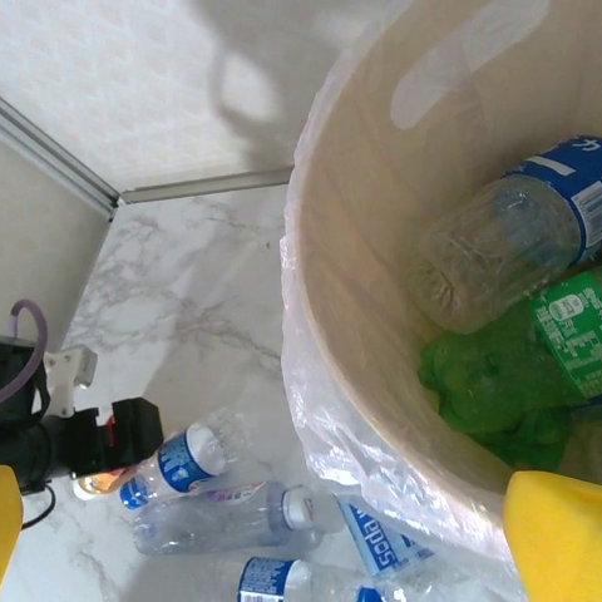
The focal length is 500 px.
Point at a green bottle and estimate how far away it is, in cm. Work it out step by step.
Position in the image: (578, 341)
Endpoints: (529, 298), (576, 405)
Size in the image = √((576 - 529)² + (405 - 298)²) = 117 px
Real size ≈ 5.9 cm
Depth = focal length · real size / size in the image = 500 · 5.9 / 117 = 25.2 cm
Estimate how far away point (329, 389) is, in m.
0.16
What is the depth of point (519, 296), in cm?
25.4
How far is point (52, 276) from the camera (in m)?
0.82
